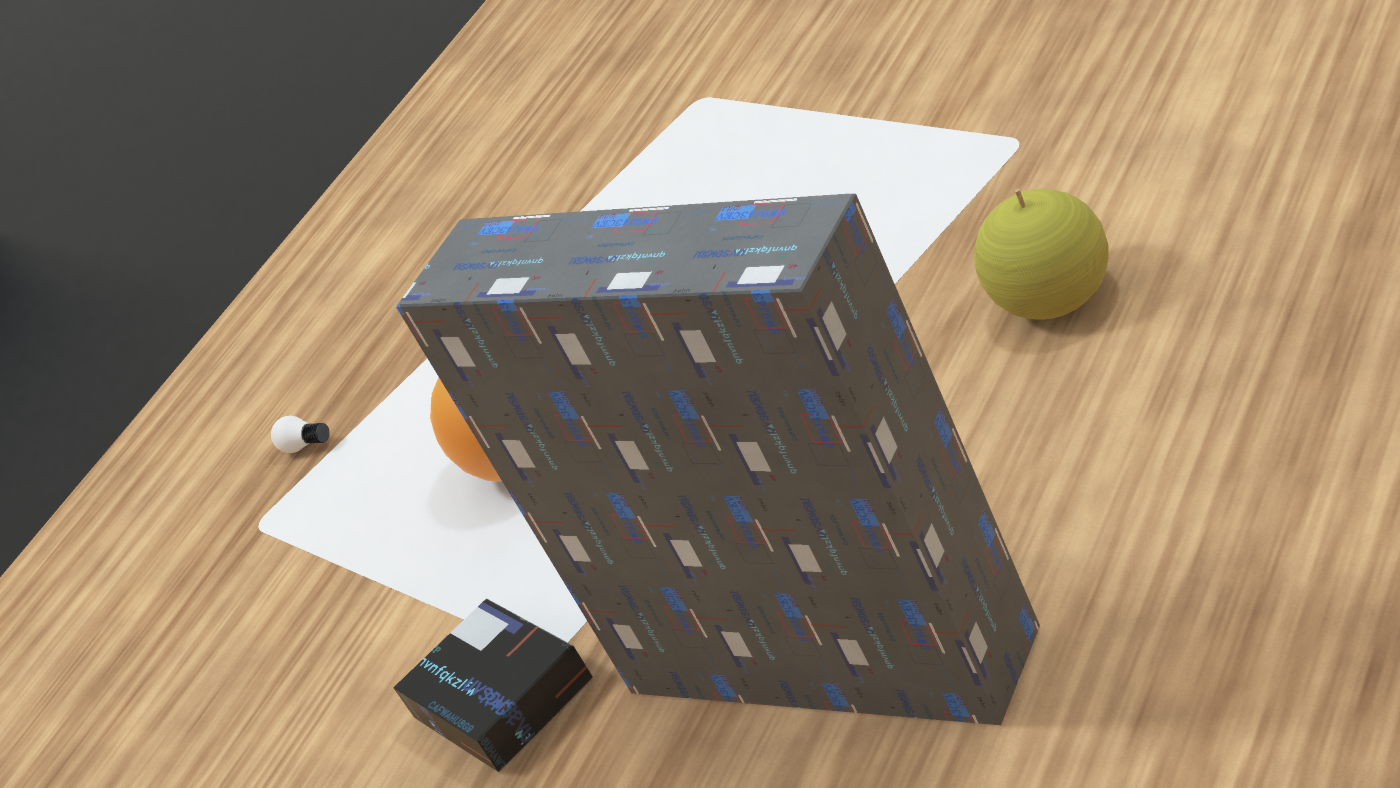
What is the distance between the camera and the bulb at (x=297, y=434) in centimetres? Reply in plain English.
Answer: Close to 122.6 centimeters.
Need depth of the point at (x=1026, y=354) from the camera. Answer in centimetres. Reply in plain English.
Answer: Maybe 104.6 centimeters.
Calculate the distance from the box at (x=493, y=683) to the point at (x=821, y=364). Answer in centimetres. Reply in plain English.
Answer: 29.8 centimeters
Which object, the box at (x=493, y=683) or the point at (x=821, y=364), has more distance to the camera? Reply in plain English.
Answer: The box at (x=493, y=683) sits farther back.
